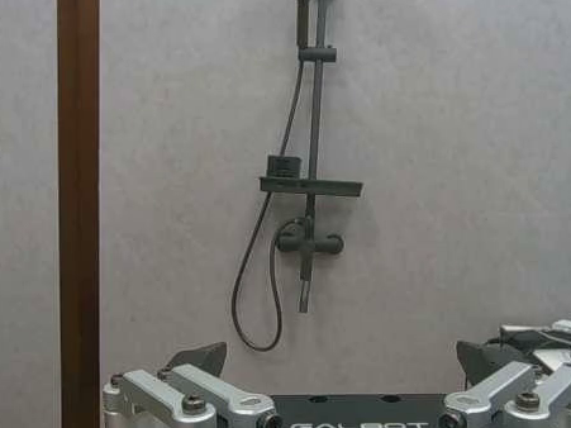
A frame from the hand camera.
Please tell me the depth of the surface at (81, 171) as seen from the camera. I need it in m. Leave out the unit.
0.68
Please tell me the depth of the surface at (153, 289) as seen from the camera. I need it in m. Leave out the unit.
1.52
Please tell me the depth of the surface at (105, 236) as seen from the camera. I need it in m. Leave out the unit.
1.53
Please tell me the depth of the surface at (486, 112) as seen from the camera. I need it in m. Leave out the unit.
1.39
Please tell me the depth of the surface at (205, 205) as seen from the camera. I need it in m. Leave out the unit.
1.49
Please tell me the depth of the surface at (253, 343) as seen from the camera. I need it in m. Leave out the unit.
1.49
